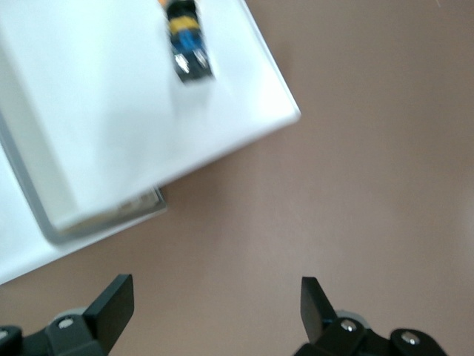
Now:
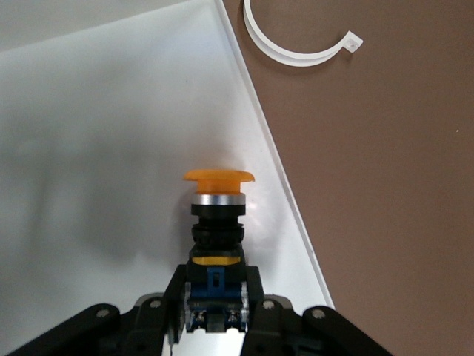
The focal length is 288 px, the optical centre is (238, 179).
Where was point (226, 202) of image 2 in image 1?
out of view
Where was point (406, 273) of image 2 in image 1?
[397, 133]
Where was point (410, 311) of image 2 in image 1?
[404, 166]
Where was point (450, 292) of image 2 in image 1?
[442, 146]
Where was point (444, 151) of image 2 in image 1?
[425, 20]
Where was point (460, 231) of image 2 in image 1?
[447, 91]
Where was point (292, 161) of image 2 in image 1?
[282, 49]
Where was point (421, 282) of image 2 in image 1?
[412, 140]
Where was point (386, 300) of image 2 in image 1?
[380, 157]
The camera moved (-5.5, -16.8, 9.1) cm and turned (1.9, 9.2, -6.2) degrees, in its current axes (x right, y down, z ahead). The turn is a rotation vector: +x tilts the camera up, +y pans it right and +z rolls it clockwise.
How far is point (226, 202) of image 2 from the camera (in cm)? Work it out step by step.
Match in image 1: out of view, so can't triangulate
Estimated depth ≈ 14.4 cm
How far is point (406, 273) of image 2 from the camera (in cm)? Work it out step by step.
Match in image 1: (397, 133)
Lens distortion: small
Without the rotation = (397, 133) rotated by (-1.9, -9.2, 6.2) degrees = (344, 159)
Parallax in y = 159 − 273 = -114 px
Pixels from centre = 159 − 179 = -20 px
Depth = (focal length × move down − pixels from centre × move ahead) ÷ parallax = (288 × (-16.8) − (-20) × 9.1) ÷ (-114) = (-4838.4 − (-182)) ÷ (-114) = -4656.4 ÷ (-114) = 40.8 cm
